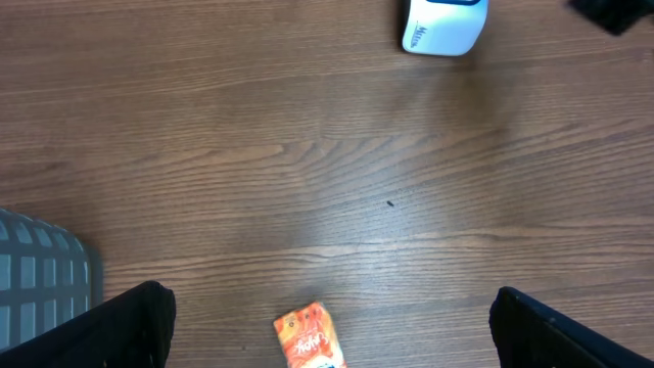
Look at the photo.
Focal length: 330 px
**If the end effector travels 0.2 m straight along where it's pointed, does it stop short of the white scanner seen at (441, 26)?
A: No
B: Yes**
B

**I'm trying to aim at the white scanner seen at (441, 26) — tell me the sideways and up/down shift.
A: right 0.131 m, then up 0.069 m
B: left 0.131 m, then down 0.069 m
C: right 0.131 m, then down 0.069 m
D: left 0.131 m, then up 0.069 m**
A

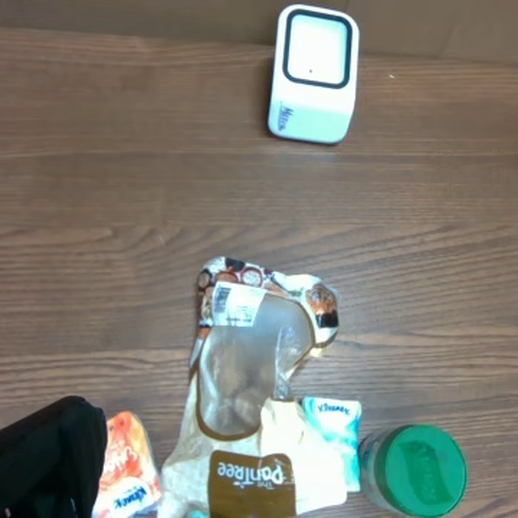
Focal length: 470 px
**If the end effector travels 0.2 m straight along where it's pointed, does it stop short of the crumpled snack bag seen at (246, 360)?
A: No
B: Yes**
B

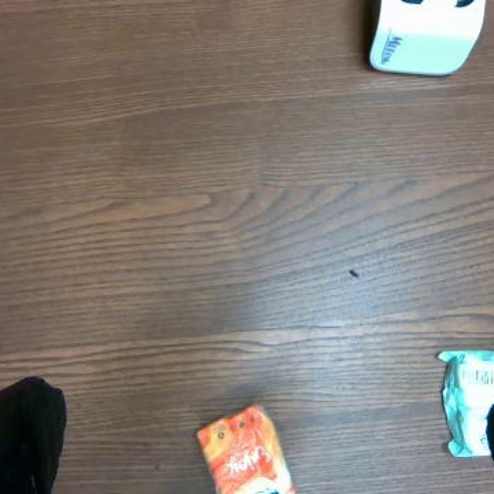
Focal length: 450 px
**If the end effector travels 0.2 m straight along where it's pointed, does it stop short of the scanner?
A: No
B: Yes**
B

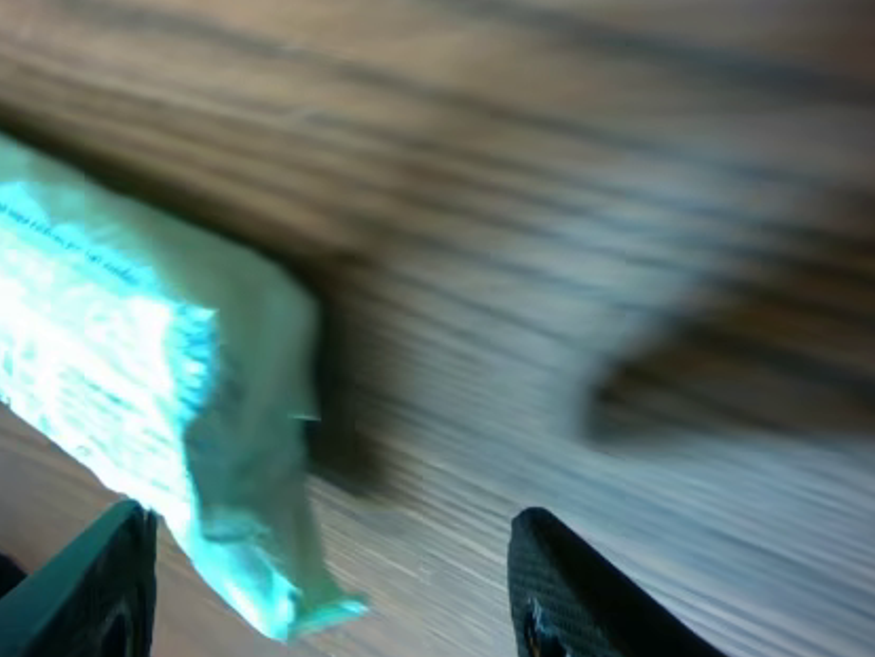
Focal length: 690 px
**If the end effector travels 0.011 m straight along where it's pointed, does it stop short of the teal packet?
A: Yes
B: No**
A

